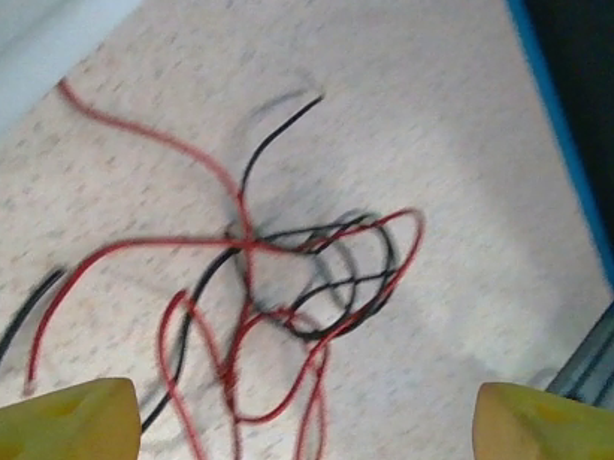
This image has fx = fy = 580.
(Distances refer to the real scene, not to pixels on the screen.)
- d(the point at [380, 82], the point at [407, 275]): 145 millimeters.
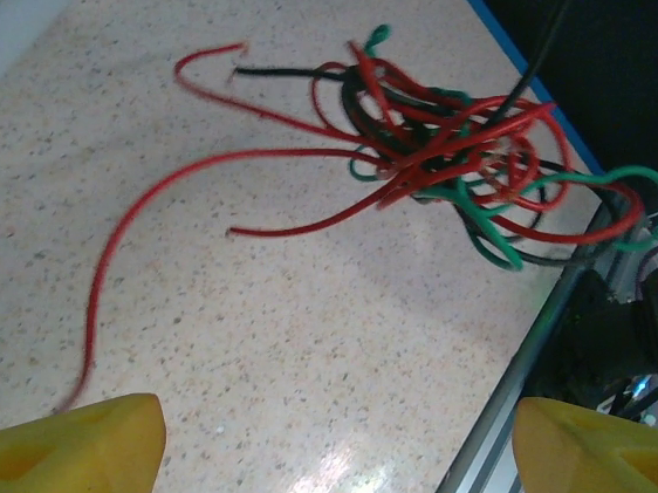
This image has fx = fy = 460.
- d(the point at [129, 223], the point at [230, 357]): 94 millimeters.
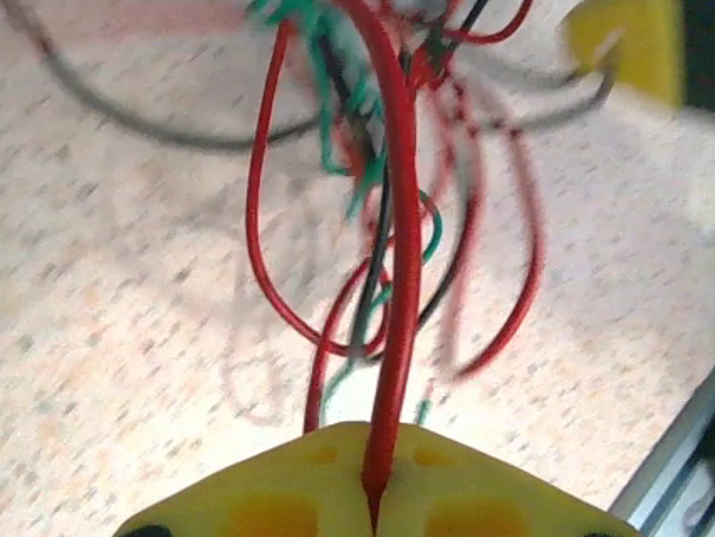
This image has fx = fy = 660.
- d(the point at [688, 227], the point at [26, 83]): 319 millimeters.
